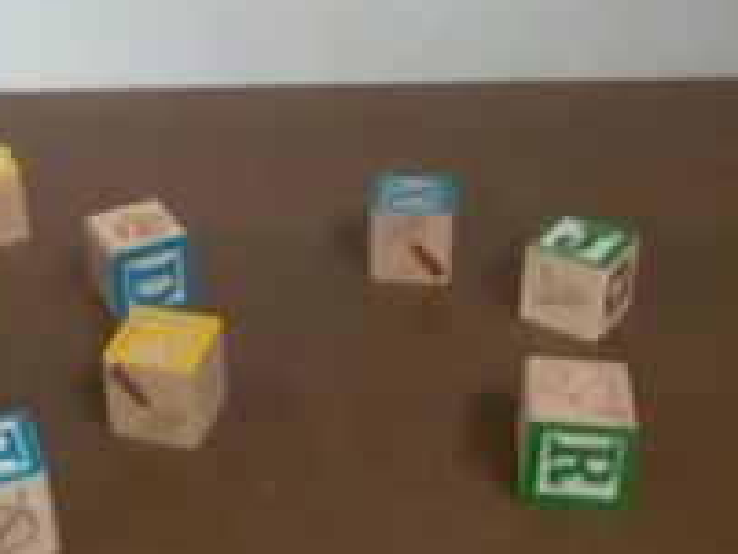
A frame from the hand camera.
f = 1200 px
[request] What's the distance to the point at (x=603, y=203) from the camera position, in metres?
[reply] 0.511 m
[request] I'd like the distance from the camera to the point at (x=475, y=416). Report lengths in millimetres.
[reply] 392 mm
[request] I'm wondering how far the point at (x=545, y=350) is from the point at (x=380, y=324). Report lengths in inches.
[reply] 2.3 in
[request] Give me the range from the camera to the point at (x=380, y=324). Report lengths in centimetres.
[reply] 43.3 cm
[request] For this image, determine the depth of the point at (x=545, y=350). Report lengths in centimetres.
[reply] 42.2 cm
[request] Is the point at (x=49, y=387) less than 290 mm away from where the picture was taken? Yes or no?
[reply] no
